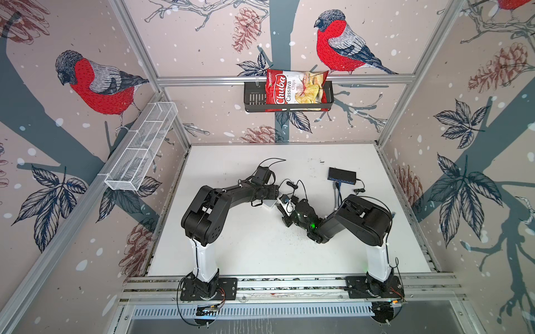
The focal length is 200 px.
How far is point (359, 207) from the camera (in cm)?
59.3
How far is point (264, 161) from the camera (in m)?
0.816
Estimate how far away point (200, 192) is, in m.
0.548
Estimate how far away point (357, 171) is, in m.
1.101
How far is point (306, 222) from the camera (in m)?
0.755
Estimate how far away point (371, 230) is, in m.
0.509
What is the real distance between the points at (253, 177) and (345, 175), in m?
0.543
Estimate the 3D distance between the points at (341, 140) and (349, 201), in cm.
76.6
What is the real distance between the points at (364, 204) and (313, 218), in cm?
25.6
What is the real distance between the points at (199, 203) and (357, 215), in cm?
44.6
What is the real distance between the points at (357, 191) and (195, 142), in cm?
99.3
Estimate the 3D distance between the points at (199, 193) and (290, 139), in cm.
82.0
